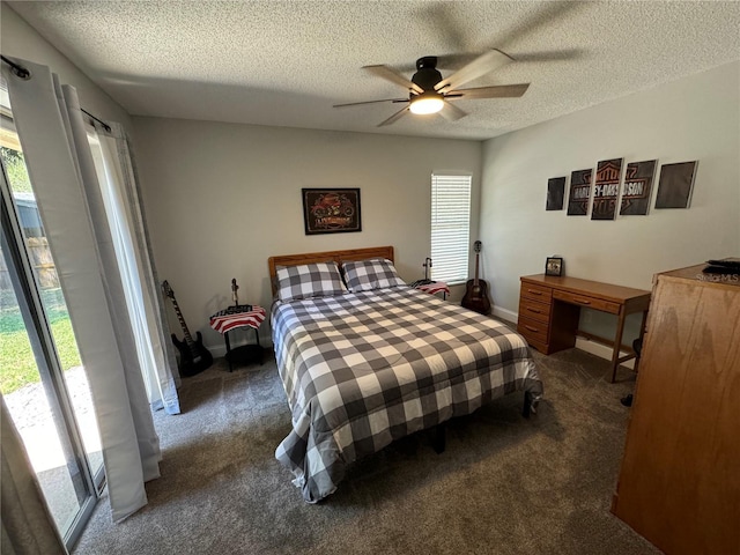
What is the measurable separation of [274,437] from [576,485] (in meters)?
1.86

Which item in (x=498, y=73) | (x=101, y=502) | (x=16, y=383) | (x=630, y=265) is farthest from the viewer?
(x=630, y=265)

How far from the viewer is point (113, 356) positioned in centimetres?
144

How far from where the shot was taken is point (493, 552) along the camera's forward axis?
130 cm

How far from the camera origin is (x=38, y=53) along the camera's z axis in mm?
1412

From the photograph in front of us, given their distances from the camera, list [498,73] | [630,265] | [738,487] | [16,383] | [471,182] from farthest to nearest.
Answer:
[471,182] > [630,265] > [498,73] > [16,383] > [738,487]

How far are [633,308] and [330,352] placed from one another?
254cm

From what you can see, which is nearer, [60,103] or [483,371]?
[60,103]

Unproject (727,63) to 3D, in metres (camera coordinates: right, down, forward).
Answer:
(2.44, -1.46, 1.97)

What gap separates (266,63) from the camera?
1.80m

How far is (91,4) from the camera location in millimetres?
1253

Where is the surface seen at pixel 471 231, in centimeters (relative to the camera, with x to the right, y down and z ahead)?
(151, -68, 432)

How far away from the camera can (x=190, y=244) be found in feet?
9.75

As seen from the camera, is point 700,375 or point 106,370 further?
point 106,370

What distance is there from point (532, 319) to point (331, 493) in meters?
2.62

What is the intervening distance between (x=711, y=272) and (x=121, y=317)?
9.28ft

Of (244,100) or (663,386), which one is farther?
(244,100)

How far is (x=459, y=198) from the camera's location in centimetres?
417

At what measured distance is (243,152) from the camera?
2998 mm

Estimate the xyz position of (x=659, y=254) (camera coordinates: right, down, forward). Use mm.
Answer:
(2446, -190, 2447)

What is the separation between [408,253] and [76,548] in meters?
3.62

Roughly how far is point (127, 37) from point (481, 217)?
4040 millimetres

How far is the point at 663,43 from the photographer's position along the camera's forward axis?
1.71 meters
